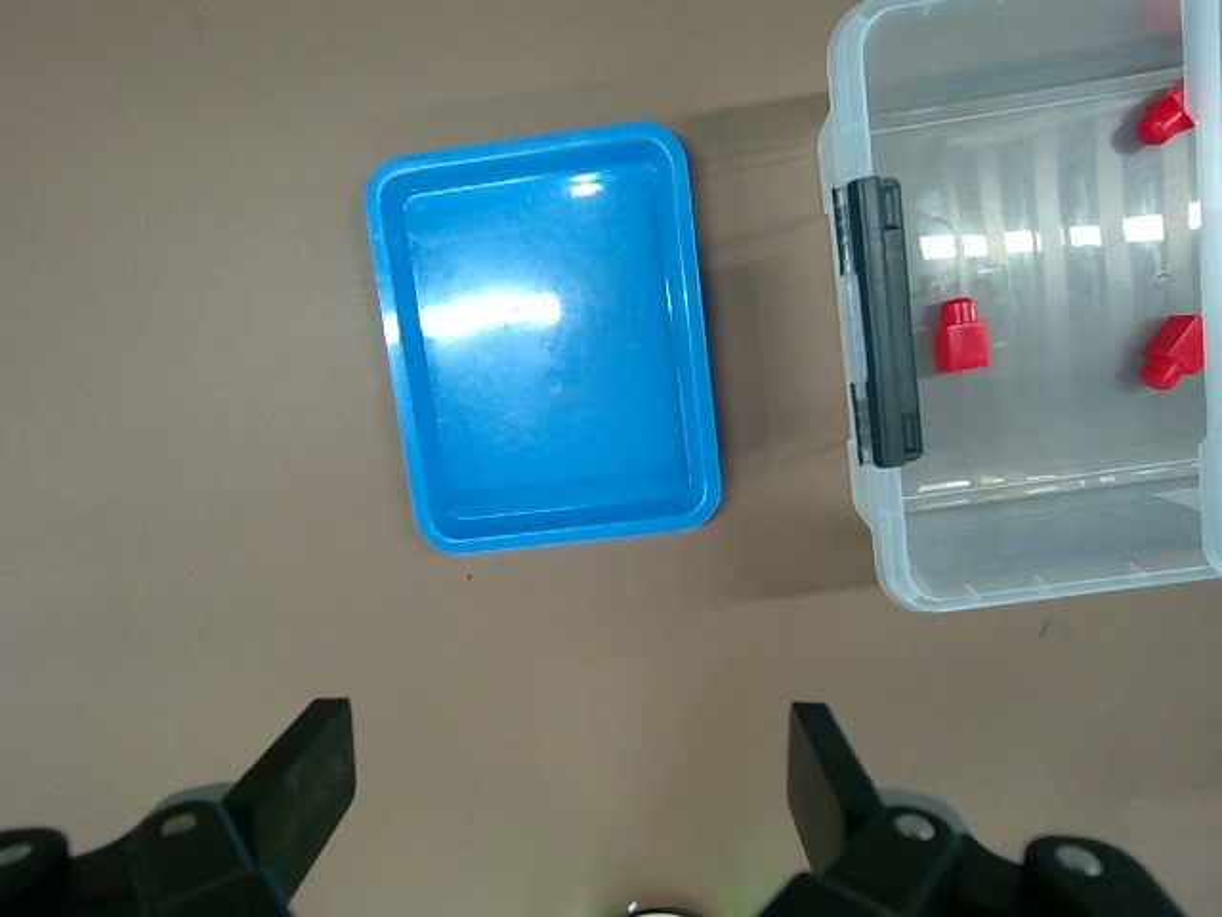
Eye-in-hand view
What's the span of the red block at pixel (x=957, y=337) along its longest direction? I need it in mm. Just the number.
58
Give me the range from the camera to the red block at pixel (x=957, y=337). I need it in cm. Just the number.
58.7
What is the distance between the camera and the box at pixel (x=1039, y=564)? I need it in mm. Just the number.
524
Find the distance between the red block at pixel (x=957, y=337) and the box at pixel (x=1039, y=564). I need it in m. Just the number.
0.187
